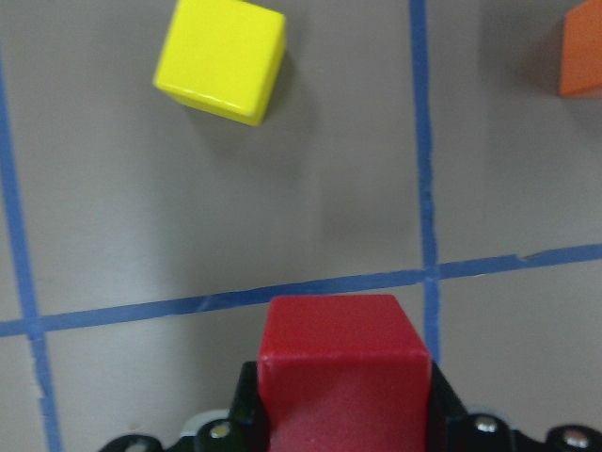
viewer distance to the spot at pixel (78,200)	0.23 metres
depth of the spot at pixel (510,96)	0.24 metres
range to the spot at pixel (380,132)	0.24 metres
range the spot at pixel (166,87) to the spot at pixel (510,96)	0.18 metres
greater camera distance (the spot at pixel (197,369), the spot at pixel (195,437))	the spot at pixel (197,369)
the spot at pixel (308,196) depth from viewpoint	0.24 metres
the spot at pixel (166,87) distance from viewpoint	0.20 metres
